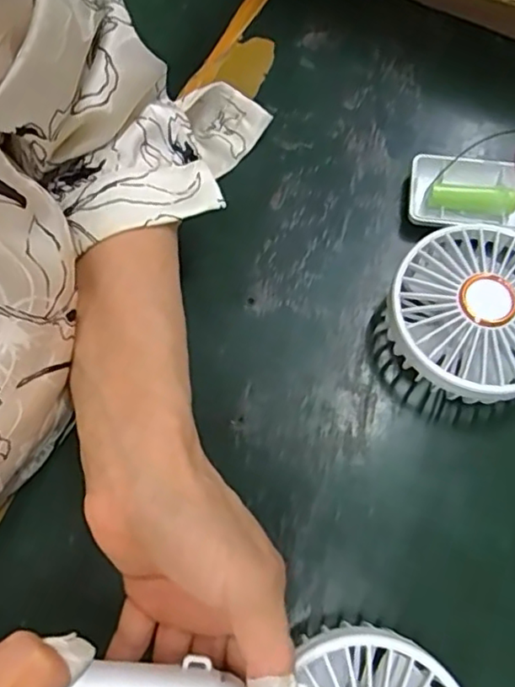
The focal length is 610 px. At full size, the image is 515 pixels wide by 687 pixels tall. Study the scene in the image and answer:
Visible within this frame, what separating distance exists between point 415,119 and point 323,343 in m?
0.16

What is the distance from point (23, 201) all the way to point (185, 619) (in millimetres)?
182

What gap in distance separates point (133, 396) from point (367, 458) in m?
0.13

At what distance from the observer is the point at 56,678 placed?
0.21 metres

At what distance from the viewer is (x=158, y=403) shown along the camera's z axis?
238mm

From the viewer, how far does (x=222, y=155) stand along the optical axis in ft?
1.20

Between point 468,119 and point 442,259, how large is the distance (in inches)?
5.46

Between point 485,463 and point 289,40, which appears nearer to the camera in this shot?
point 485,463

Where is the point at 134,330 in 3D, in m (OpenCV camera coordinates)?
(-0.052, -0.006, 0.253)

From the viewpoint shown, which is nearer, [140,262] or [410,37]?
[140,262]

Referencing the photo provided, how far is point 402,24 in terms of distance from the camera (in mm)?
401

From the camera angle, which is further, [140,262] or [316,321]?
[316,321]

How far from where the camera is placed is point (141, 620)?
0.27 m

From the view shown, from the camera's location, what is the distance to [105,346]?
0.839 ft

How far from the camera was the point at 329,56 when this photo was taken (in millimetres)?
395

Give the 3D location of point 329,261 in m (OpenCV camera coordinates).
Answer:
(0.041, -0.047, 0.346)

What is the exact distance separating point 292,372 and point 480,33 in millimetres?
266

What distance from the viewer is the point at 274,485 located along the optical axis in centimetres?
30.7

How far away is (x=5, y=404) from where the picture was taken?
0.719ft

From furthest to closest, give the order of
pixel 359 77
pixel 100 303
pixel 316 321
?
pixel 359 77 → pixel 316 321 → pixel 100 303

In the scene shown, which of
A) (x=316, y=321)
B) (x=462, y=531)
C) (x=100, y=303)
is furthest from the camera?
(x=316, y=321)

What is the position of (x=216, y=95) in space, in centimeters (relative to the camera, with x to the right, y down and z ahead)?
(-2.5, -15.1, 35.9)

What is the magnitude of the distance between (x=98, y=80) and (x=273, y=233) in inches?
5.20
